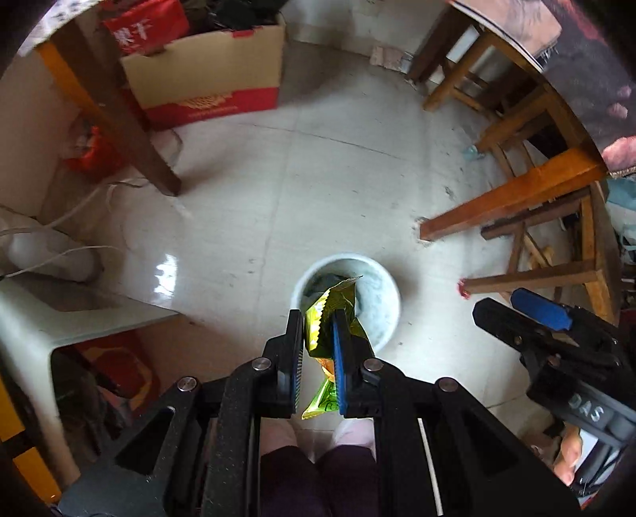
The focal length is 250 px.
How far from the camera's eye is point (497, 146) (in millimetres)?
604

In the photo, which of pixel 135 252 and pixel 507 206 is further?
pixel 135 252

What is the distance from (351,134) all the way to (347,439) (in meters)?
0.79

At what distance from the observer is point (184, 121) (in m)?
0.53

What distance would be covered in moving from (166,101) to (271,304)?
56.8 cm

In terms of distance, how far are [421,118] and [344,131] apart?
1.048 ft

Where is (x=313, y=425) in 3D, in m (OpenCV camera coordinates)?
(-0.011, 0.411, 0.491)

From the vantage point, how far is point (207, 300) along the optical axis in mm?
492

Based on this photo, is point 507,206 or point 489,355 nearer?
point 507,206

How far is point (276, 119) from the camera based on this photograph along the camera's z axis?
58.8cm

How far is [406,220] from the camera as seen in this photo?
2.016ft

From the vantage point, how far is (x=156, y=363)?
0.44m

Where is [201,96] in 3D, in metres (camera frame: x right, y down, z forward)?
(-0.290, -0.396, 0.464)

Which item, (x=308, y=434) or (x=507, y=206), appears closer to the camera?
(x=507, y=206)

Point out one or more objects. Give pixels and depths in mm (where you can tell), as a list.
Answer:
- orange table leg [513,199]: 303 mm
- wooden stool [557,275]
- crumpled yellow-green snack wrapper [330,302]: 121 mm
- dark table leg [119,115]
- pale plastic stool [60,314]

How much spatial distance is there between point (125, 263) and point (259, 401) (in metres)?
0.60

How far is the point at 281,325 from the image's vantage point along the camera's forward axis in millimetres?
516

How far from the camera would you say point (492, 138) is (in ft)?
1.92
